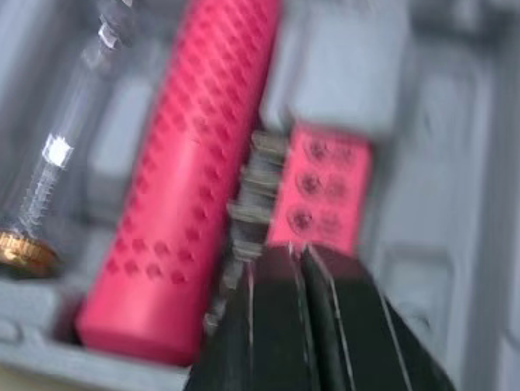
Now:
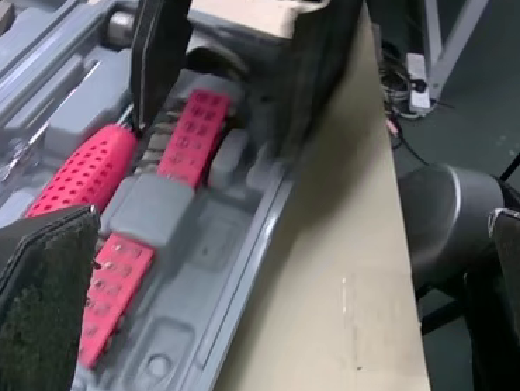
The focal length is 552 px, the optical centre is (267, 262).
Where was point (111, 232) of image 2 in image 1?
[294, 123]
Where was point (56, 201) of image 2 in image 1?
[194, 85]
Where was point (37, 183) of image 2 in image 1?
[146, 63]
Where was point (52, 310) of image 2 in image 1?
on the gripper
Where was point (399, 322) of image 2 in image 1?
out of view
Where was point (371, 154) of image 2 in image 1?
out of view
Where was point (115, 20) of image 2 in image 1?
out of view
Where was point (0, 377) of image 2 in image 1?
on the gripper
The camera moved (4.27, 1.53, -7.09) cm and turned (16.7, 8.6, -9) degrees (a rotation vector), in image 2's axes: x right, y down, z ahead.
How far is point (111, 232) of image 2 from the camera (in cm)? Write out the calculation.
In image 1: (294, 123)
Lens distortion: small
With the camera's turn undone = (294, 123) rotated by (-16.7, -8.6, 9) degrees = (219, 286)
Parallax in x = 219 - 111 = 108 px
Pixels from centre = 219 - 267 = -48 px
Depth = (focal length * move right - pixels from centre * move ahead) / parallax = (552 * 4.27 - (-48) * (-7.09)) / 108 = (2357.04 - 340.32) / 108 = 2016.72 / 108 = 18.7 cm
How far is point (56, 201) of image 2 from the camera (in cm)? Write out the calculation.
In image 1: (194, 85)
Lens distortion: small
With the camera's turn undone = (194, 85) rotated by (-16.7, -8.6, 9) degrees = (129, 233)
Parallax in x = 129 - 56 = 73 px
Pixels from centre = 129 - 267 = -138 px
Depth = (focal length * move right - pixels from centre * move ahead) / parallax = (552 * 4.27 - (-138) * (-7.09)) / 73 = (2357.04 - 978.42) / 73 = 1378.62 / 73 = 18.9 cm
